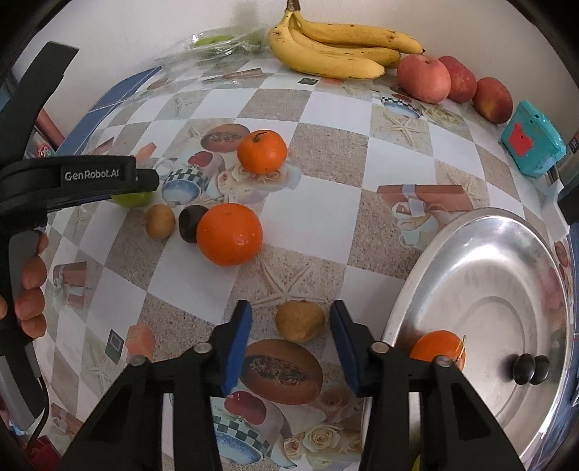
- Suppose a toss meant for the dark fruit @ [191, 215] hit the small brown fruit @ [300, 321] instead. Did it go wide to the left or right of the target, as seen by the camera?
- right
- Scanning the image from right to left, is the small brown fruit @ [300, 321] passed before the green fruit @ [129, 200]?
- yes
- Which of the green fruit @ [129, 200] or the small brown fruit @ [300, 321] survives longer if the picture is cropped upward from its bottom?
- the green fruit
